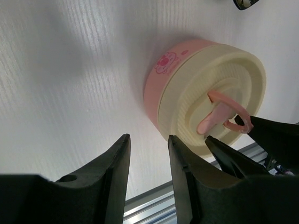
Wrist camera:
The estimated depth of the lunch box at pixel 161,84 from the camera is nineteen centimetres.
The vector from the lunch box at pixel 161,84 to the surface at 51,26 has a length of ten centimetres.
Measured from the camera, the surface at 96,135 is twenty-two centimetres away.
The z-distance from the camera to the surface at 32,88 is seventeen centimetres.
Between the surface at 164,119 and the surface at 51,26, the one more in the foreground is the surface at 51,26.
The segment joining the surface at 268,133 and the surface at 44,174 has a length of twenty-two centimetres.
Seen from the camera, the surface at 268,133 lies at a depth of eighteen centimetres.
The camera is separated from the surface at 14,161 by twenty centimetres.
